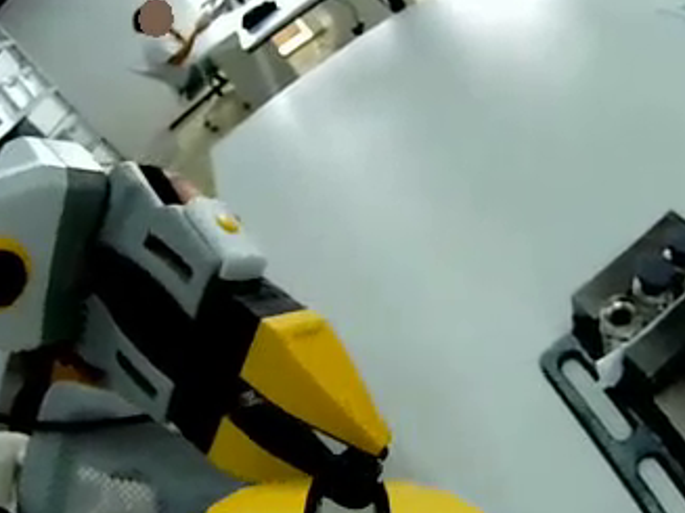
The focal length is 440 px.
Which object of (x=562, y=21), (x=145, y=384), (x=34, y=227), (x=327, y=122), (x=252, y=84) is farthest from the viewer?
(x=252, y=84)

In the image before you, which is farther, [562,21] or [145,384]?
[562,21]

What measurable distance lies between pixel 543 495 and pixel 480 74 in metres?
0.423

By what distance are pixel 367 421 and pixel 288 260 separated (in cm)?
31.2

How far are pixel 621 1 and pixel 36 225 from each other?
611 mm

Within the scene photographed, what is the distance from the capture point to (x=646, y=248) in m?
0.191

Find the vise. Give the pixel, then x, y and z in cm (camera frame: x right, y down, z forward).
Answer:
(629,428), at (14.7, 8.6, 18.0)

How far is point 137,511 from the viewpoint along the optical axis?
231mm

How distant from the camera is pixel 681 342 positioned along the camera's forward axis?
153 mm

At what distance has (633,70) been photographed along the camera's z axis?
1.073 feet

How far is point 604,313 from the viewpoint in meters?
0.181

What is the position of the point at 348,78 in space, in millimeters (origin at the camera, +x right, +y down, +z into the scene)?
(10, -268, 631)

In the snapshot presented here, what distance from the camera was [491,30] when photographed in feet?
1.664

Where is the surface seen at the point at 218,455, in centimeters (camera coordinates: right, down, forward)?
(-4.1, 6.7, 13.5)

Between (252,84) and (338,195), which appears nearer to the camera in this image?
(338,195)

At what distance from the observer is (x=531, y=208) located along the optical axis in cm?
30.5

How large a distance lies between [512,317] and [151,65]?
14.278 feet

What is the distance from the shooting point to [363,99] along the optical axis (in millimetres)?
558
